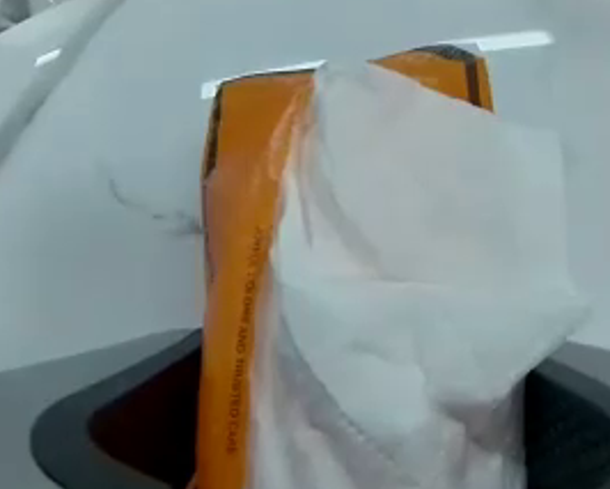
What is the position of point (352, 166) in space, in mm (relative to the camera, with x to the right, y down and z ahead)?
(11, -18, 77)

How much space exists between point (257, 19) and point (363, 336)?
0.222 meters

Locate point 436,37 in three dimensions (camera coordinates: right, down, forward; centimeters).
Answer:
(7.8, -12.1, 17.2)

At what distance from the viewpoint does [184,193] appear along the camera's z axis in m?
0.180

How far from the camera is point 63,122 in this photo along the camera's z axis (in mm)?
220

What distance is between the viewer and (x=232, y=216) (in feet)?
0.286

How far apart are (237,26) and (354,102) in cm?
18.1

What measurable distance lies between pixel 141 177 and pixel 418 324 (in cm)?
17.4

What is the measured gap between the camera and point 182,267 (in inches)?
6.66

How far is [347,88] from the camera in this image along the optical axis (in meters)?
0.081

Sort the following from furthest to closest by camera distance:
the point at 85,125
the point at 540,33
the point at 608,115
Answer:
the point at 85,125, the point at 540,33, the point at 608,115

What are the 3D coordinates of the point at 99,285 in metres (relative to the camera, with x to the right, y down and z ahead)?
(-0.108, 0.025, 0.177)

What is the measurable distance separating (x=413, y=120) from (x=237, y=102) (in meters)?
0.055

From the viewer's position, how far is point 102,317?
0.172 m

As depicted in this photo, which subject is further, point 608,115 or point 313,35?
point 313,35

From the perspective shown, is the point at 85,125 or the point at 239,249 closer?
the point at 239,249

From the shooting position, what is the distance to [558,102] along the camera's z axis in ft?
0.477

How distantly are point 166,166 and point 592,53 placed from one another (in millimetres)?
265

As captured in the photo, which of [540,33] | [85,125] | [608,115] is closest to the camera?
[608,115]

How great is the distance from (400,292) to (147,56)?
24.6 centimetres

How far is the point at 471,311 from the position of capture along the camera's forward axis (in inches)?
2.84

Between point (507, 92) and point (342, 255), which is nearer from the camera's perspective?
point (342, 255)

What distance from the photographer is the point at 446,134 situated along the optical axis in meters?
0.080
